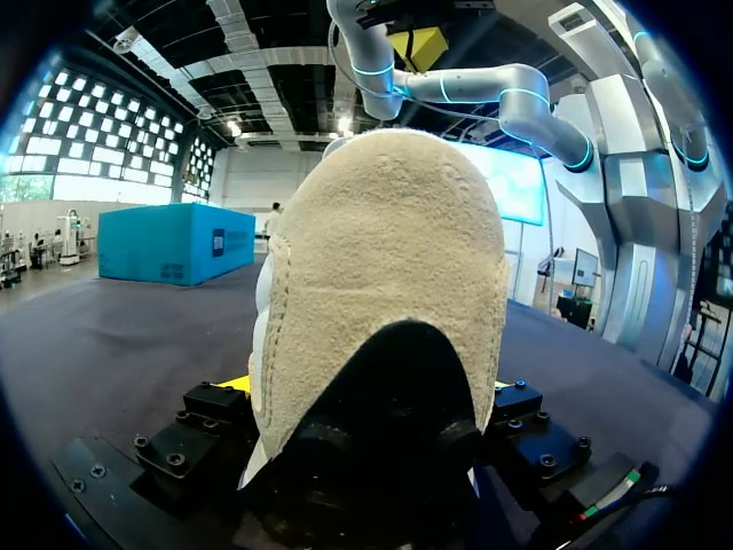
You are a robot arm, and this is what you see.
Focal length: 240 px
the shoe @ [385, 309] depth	0.051 meters
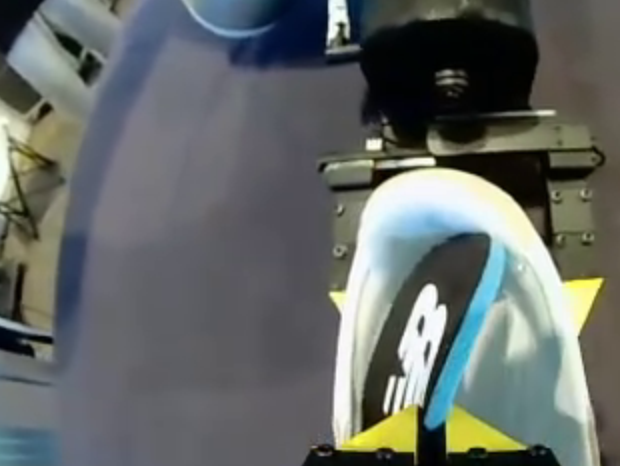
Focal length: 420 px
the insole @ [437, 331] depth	0.106 meters
